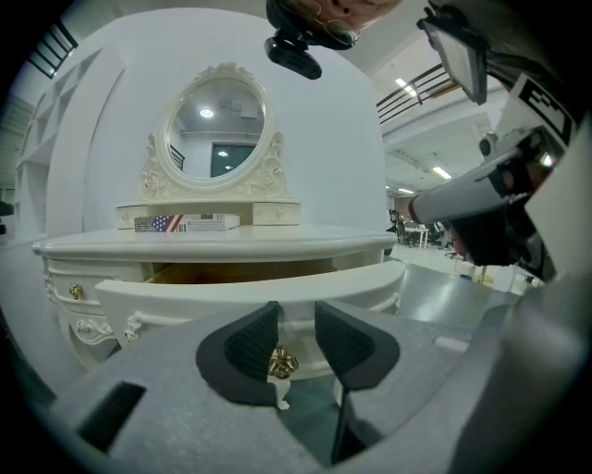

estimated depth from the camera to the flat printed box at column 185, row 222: 25.6 cm.
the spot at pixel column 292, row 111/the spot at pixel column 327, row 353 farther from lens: The spot at pixel column 292, row 111.
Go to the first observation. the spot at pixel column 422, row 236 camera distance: 406.1 cm.
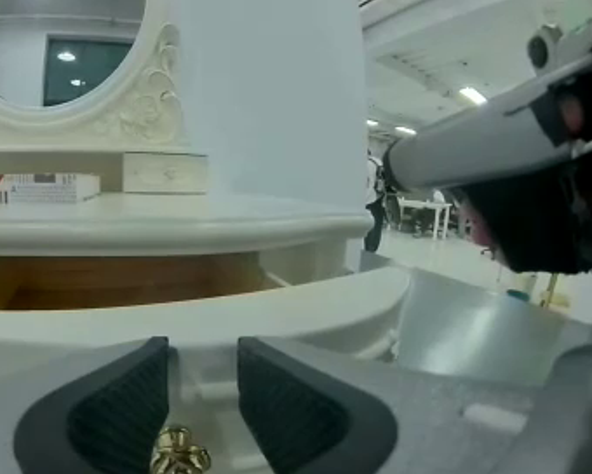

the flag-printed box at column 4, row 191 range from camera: 18.0 cm.
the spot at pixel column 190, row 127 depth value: 59.0 cm.
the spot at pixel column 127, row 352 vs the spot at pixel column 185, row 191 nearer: The spot at pixel column 127, row 352.
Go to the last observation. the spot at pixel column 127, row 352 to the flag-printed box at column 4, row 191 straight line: 30.8 cm.
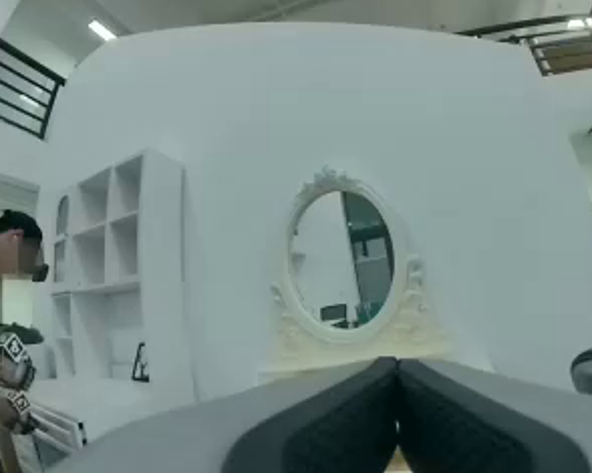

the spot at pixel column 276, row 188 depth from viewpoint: 144.4 cm.
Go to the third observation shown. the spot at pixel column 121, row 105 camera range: 223.6 cm.
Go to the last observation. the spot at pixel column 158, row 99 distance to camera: 202.4 cm.
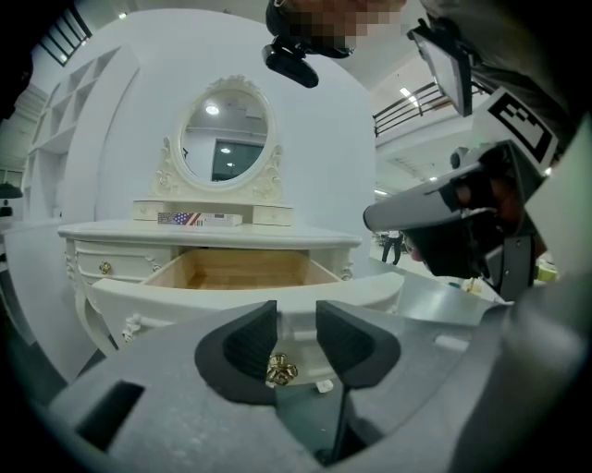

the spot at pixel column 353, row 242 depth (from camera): 37.5 cm.
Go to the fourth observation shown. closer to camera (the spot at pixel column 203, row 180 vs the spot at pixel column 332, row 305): The spot at pixel column 332, row 305.
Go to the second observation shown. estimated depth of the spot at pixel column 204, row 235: 21.4 cm.
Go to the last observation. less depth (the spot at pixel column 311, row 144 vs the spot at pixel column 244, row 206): The spot at pixel column 244, row 206.
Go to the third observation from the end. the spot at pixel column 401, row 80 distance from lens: 408.7 cm.
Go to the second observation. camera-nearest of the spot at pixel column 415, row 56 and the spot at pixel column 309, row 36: The spot at pixel column 309, row 36.
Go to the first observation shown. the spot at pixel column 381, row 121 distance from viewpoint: 268.3 cm.
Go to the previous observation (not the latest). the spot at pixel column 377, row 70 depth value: 131.3 cm.
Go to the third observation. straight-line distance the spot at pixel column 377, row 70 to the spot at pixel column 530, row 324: 132.2 cm.
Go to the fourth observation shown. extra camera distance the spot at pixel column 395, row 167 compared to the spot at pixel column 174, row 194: 285.1 cm.
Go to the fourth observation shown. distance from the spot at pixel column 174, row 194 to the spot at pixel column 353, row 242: 78.8 cm.
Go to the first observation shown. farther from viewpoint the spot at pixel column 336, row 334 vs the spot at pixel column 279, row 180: The spot at pixel column 279, row 180.
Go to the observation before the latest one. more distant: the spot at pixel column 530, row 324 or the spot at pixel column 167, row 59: The spot at pixel column 167, row 59.
